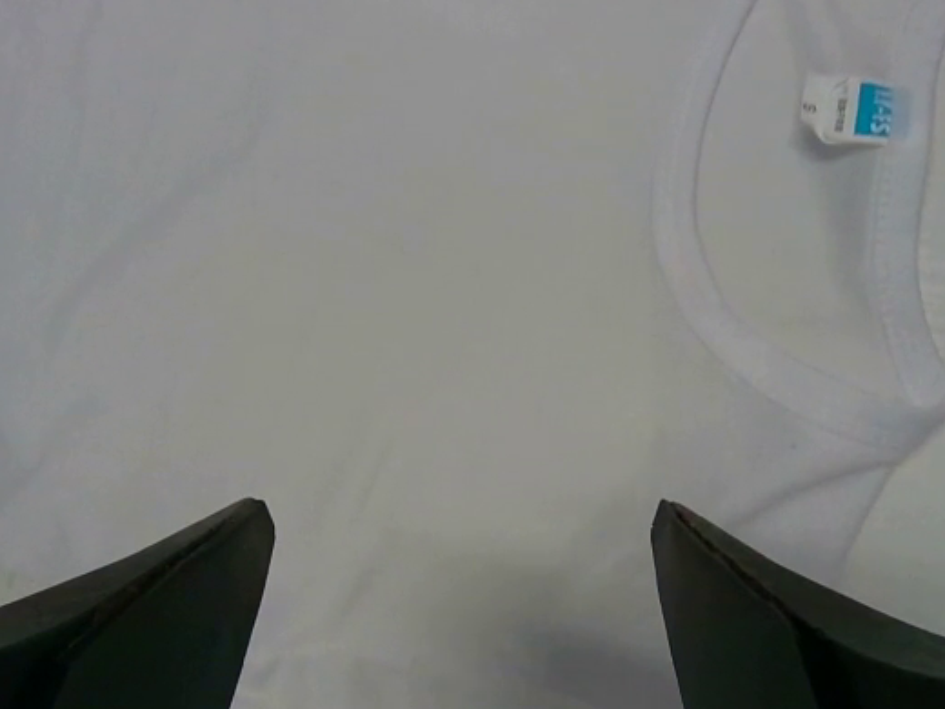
If this photo were printed on thin paper, held up to a light and viewed from the back, on which side would the small label near [847, 109] be: right or left?
Answer: left
If this photo were rotated 90 degrees clockwise, would the collar near [764, 346] end up nearer the top or bottom?
Answer: bottom
